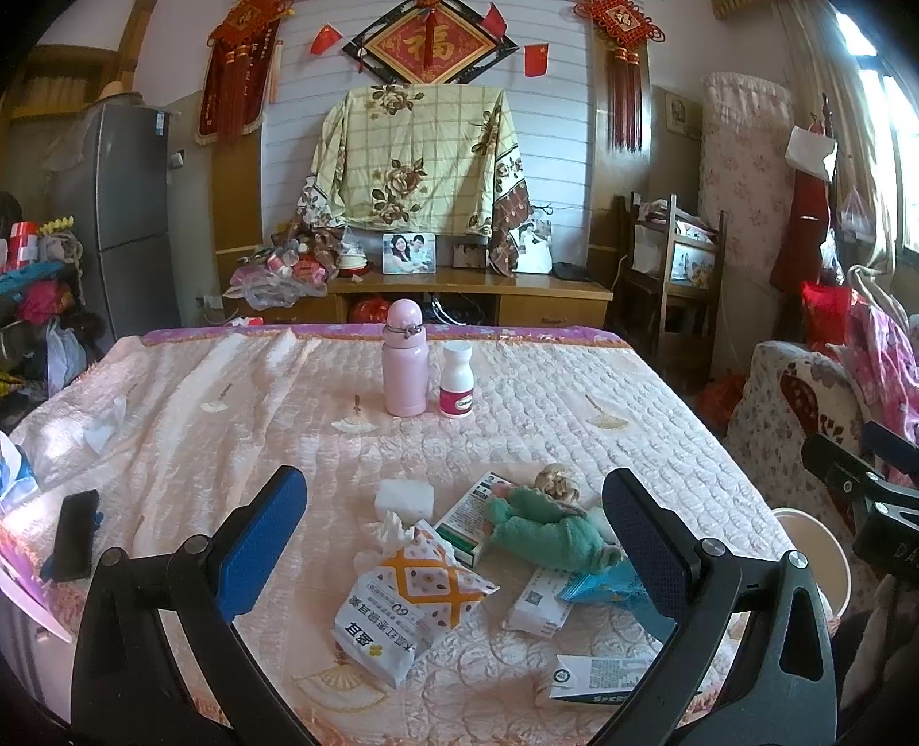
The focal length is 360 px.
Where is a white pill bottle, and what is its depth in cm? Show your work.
Pixel: (457, 380)
Endpoints: (454, 417), (460, 342)
Size in the image = √((460 − 454)² + (417 − 342)²) = 75 px
Actual size ≈ 11.1 cm
Distance = focal length × actual size ÷ size in the image = 360 × 11.1 ÷ 75 = 53.3 cm
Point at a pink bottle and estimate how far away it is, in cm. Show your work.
Pixel: (406, 359)
Endpoints: (405, 299), (405, 417)
Size in the image = 417 − 299 = 118 px
Actual size ≈ 17.3 cm
Distance = focal length × actual size ÷ size in the image = 360 × 17.3 ÷ 118 = 52.8 cm
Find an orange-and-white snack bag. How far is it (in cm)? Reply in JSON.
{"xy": [408, 609], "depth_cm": 23.4}
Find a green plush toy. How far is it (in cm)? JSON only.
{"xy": [546, 525], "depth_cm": 27.8}
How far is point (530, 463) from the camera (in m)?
0.435
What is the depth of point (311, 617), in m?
0.235
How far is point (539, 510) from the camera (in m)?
0.295
